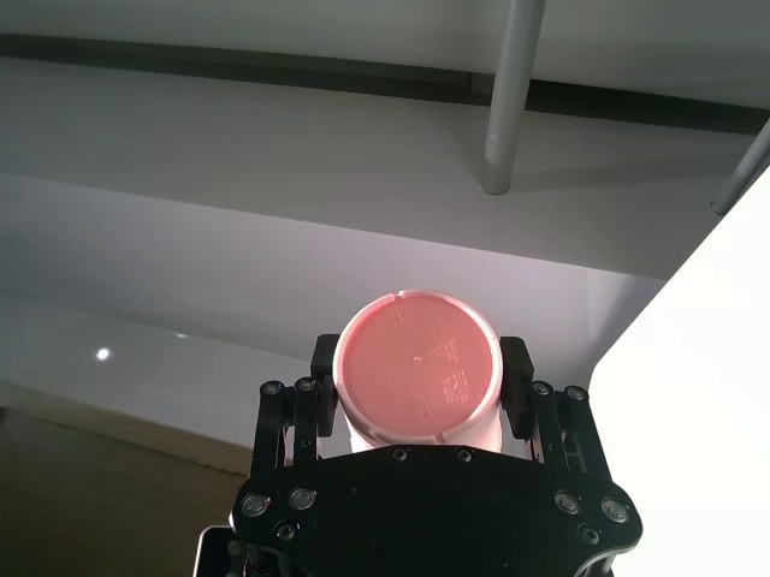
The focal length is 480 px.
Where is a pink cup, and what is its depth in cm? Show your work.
Location: (418, 360)
Edge pixels: (333, 370), (501, 370)
Span in pixels = 501 - 333 = 168 px
Actual span ≈ 5.3 cm
Distance = focal length × actual span / span in pixels = 480 × 5.3 / 168 = 15.1 cm
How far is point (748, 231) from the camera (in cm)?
40.7
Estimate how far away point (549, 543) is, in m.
0.096
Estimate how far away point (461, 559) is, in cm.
9.3
